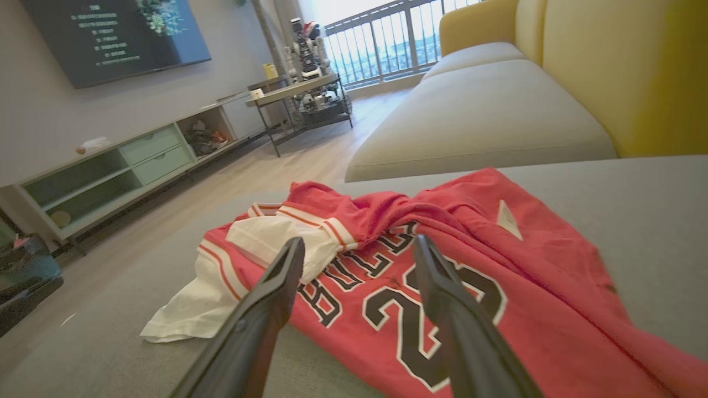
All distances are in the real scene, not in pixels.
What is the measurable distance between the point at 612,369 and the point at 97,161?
7.600ft

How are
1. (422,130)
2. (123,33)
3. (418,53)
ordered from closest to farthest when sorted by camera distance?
(422,130), (123,33), (418,53)

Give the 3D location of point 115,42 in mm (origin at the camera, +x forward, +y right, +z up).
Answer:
(1675, -1550, 1009)

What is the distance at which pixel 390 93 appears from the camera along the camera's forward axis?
286.9 centimetres

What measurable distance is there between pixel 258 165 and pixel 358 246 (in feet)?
6.217

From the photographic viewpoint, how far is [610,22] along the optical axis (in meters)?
0.485

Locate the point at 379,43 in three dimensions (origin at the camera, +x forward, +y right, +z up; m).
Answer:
(2.907, 0.252, 1.657)

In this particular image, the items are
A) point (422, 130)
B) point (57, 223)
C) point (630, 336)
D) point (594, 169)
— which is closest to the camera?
point (630, 336)

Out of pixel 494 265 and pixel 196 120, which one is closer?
pixel 494 265

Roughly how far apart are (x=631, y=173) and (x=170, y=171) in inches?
86.73

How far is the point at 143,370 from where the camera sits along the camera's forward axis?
9.01 inches

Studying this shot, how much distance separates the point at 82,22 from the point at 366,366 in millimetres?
2431

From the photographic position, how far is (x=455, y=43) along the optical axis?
2004 mm

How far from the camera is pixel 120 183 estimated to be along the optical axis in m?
1.741

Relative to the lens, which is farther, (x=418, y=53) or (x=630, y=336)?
(x=418, y=53)

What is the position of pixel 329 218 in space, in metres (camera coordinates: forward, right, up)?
(0.281, -0.026, -0.021)

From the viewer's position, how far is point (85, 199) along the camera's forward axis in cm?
159.9

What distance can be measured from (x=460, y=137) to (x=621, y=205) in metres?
0.351

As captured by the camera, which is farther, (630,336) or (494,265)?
(494,265)

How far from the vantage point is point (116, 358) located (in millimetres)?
252

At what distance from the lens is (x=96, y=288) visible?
111.8 centimetres

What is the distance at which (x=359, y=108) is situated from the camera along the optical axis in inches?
104.95

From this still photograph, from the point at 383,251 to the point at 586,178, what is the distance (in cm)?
23.4
